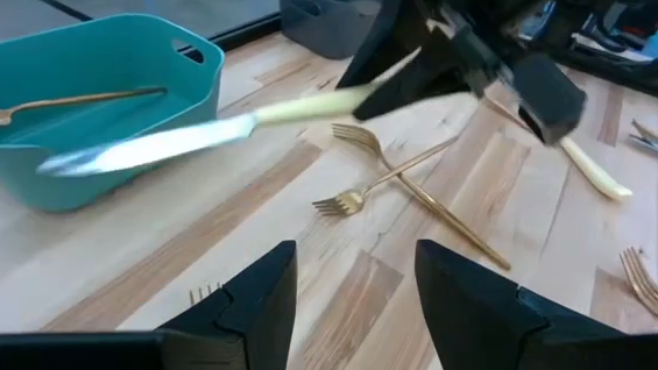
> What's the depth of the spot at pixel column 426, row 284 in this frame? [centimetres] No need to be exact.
Approx. 10 centimetres
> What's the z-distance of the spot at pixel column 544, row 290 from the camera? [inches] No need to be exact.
Approx. 12 inches
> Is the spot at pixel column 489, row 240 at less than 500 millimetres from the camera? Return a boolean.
True
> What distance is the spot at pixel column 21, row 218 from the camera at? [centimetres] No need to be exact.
Approx. 28 centimetres
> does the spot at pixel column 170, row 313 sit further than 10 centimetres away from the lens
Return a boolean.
True
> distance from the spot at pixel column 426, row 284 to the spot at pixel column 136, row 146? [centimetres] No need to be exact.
Approx. 15 centimetres
